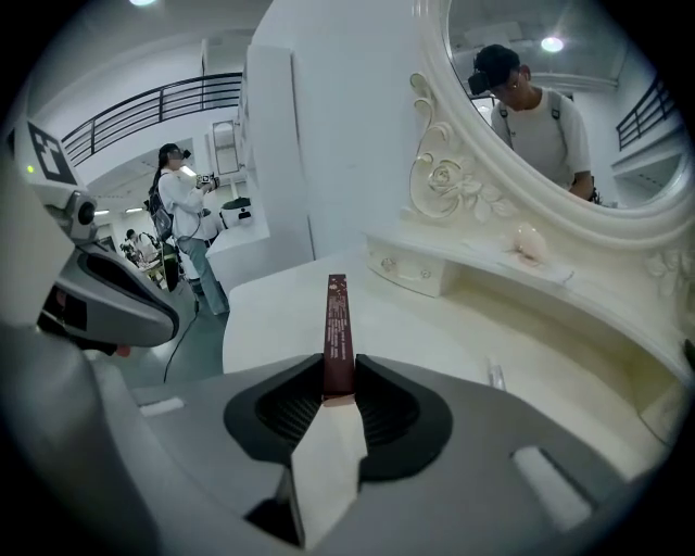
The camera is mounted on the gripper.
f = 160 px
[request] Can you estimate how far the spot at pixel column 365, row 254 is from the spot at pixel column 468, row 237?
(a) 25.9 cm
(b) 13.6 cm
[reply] a
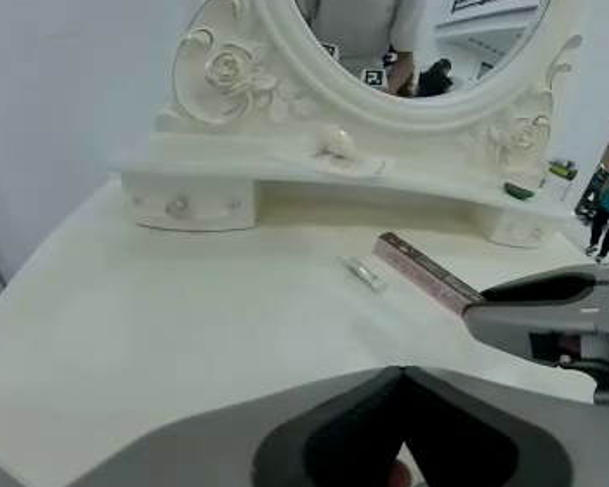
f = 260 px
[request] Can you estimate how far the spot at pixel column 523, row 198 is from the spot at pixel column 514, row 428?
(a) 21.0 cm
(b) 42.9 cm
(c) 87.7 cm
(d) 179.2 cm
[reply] b
